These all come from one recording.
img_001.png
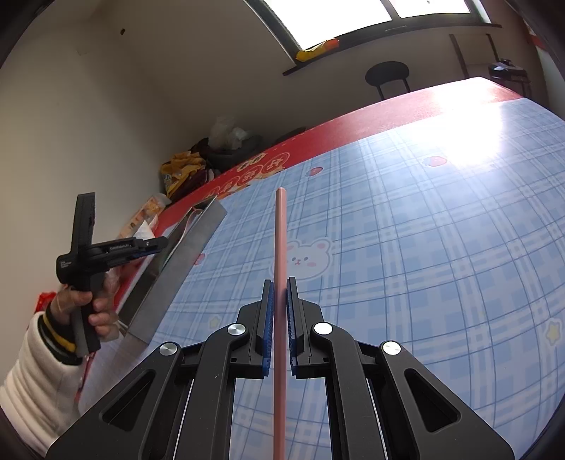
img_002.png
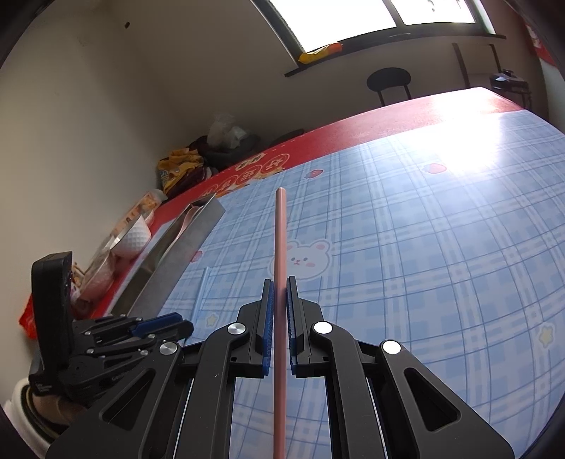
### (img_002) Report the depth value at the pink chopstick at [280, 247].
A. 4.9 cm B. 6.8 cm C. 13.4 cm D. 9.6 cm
C

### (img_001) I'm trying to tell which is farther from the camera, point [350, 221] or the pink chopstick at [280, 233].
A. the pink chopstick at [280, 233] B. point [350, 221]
B

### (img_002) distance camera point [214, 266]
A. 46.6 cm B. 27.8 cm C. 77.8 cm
B

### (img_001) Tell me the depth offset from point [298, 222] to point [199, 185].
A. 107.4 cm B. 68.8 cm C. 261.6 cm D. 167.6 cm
B

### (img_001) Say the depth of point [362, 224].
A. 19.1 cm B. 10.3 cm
A

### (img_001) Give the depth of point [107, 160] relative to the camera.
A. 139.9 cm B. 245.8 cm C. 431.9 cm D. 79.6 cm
D

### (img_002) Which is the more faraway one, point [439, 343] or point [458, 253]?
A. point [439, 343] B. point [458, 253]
B

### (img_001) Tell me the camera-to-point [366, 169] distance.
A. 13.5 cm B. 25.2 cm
B

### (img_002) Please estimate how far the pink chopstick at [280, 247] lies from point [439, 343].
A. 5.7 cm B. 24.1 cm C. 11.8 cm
C

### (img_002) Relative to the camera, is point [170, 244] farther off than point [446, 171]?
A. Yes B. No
A

